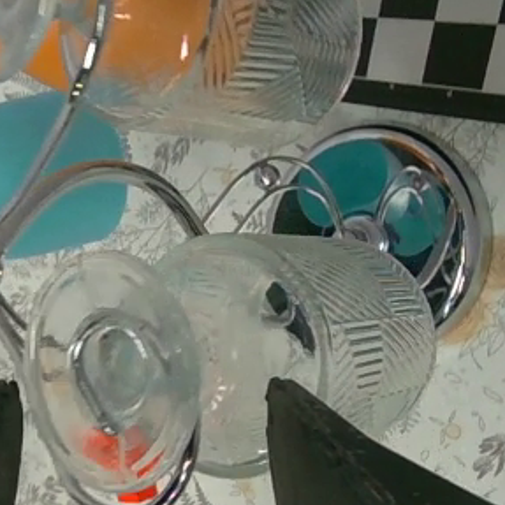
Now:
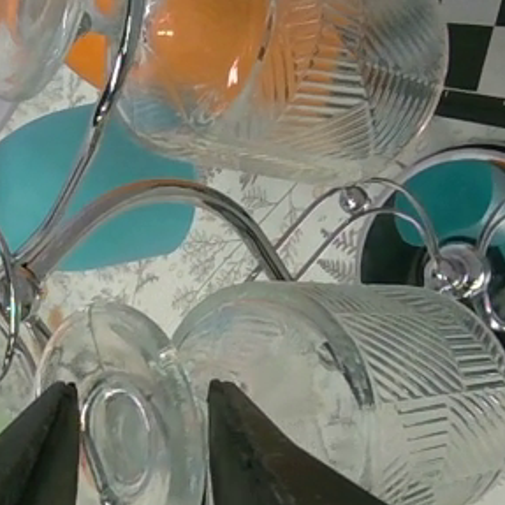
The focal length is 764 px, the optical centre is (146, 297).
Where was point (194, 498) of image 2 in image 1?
[191, 415]
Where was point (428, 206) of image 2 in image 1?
[331, 182]
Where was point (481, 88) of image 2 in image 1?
[369, 74]
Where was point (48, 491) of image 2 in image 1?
on the gripper
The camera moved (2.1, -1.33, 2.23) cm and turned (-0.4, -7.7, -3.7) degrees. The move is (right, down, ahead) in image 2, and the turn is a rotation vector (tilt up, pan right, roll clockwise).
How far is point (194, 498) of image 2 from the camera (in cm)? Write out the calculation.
Match in image 1: (191, 415)
Lens distortion: small
Without the rotation = (191, 415) rotated by (0.4, 7.7, 3.7) degrees = (288, 417)
Shift in x = 288 - 194 = 94 px
Pixels from centre = 288 - 146 = 142 px
Depth = (focal length * move right - pixels from centre * move ahead) / shift = (764 * 2.1 - 142 * 2.23) / 94 = (1604.4 - 316.66) / 94 = 1287.74 / 94 = 13.7 cm
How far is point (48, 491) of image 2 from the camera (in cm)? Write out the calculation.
Match in image 1: it moves with the camera, so can't triangulate
Estimated depth ~ 9.1 cm
